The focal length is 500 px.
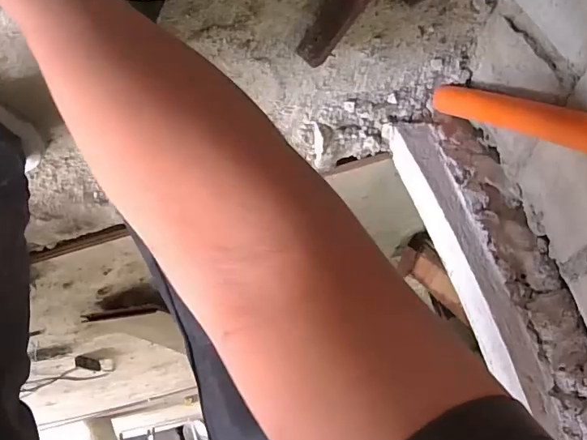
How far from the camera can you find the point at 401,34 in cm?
76.9

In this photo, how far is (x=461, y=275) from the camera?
834 millimetres

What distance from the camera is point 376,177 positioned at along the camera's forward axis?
144.9cm

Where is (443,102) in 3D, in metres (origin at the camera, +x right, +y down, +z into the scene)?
(0.305, -0.231, 0.946)

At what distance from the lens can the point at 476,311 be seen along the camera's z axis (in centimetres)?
80.6

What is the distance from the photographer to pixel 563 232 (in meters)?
0.78

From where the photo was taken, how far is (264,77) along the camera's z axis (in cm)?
74.3

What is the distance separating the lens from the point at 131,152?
21.6 centimetres

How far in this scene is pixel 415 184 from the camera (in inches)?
35.88

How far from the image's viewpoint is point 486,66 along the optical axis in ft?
2.79

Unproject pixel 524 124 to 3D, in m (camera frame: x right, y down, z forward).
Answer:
(0.415, -0.165, 0.806)
